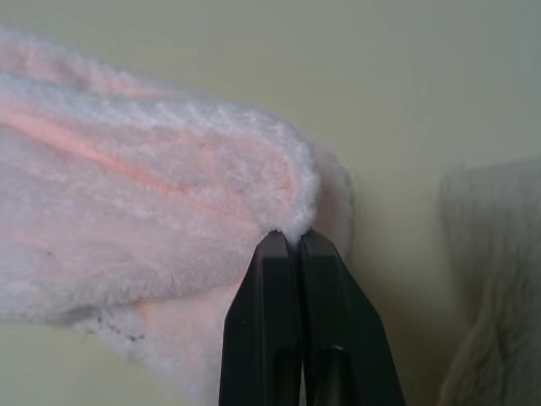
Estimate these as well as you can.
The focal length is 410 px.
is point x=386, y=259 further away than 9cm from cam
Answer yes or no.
Yes.
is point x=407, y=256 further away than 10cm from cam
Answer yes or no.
Yes.
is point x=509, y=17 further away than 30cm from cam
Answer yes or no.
No.
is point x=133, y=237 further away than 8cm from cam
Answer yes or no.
Yes.
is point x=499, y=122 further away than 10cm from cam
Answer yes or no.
Yes.
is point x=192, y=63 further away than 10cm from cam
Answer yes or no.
Yes.
